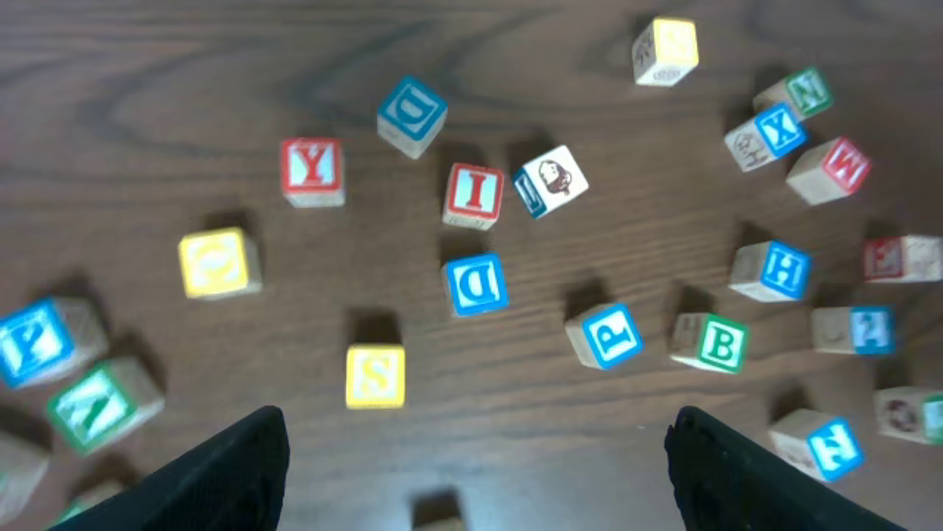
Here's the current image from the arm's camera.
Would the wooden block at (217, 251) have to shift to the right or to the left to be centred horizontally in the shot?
right
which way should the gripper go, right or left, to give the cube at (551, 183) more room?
left
